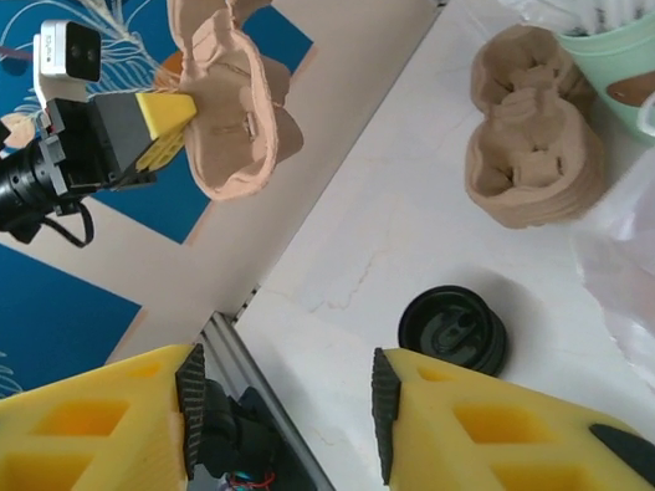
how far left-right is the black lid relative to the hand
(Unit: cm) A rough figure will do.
To be in line with the black lid, the fingertips should slide 15 centimetres right.

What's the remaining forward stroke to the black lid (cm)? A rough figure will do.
In the pointing direction, the distance still to close between the jaws and the black lid is 29 centimetres.

